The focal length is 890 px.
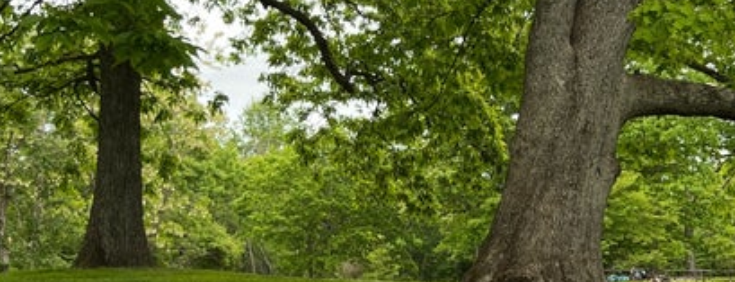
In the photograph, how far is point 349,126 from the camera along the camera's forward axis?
21229 millimetres

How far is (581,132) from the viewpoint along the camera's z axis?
13086 mm

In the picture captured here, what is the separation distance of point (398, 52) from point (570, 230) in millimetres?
7483

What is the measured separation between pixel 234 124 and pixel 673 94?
63.3 m

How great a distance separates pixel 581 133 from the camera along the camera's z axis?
1308 centimetres

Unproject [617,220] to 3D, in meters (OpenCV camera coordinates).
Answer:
(11.68, 3.70, 41.73)

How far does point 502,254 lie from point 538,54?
3.12m

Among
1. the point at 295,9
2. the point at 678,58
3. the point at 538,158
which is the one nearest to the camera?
the point at 538,158

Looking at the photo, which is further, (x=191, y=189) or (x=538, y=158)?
(x=191, y=189)

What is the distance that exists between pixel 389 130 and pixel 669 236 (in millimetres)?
29470

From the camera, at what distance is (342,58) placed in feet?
68.1

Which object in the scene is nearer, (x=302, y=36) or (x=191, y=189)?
(x=302, y=36)

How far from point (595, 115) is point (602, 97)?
310 mm

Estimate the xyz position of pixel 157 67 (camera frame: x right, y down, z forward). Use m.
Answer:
(-1.96, -0.69, 8.32)

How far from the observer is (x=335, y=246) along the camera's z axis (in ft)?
142

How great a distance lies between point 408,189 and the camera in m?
22.3

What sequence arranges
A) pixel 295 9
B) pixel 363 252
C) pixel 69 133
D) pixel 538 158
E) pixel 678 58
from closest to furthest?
1. pixel 538 158
2. pixel 678 58
3. pixel 295 9
4. pixel 69 133
5. pixel 363 252

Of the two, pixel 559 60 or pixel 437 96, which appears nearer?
pixel 559 60

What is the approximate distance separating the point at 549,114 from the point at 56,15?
24.2 feet

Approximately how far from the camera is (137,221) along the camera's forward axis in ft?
69.5

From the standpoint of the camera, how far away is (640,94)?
13861 millimetres

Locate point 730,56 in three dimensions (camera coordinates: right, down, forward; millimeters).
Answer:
(7968, -1851, 19692)

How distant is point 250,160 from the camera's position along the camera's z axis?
167 ft
